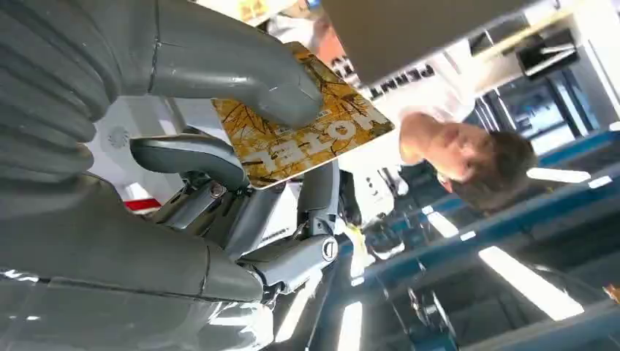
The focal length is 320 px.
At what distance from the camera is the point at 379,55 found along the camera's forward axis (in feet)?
0.923

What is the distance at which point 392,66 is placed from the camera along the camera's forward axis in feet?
0.919

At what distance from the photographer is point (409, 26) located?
271 mm

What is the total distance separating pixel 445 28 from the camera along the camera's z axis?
0.266m

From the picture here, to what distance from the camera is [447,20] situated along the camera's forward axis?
265 mm

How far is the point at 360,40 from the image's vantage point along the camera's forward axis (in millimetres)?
283

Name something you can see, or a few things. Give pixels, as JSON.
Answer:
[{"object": "yellow-brown patterned card", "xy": [307, 131]}]

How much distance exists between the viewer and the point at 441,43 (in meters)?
0.268
